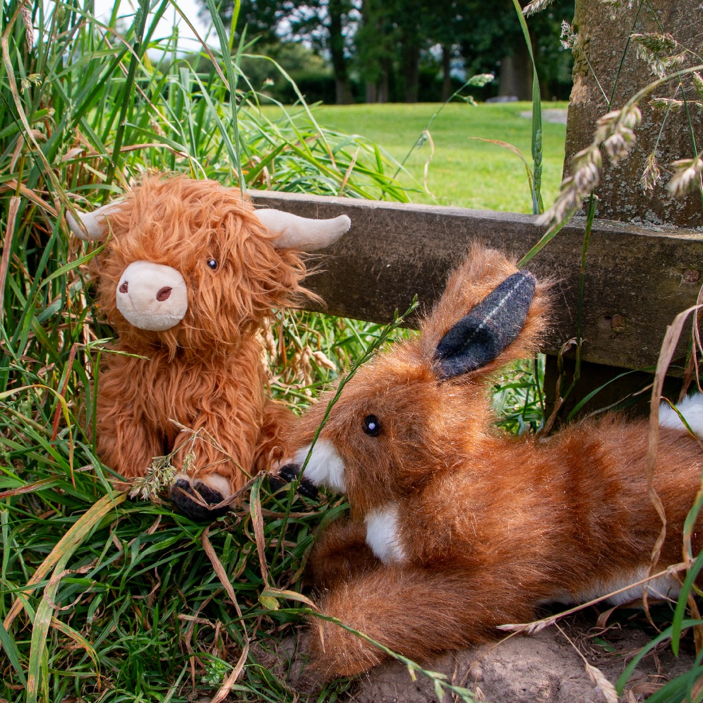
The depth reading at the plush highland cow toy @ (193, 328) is 0.77 metres.
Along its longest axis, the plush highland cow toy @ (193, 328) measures 0.25 metres.
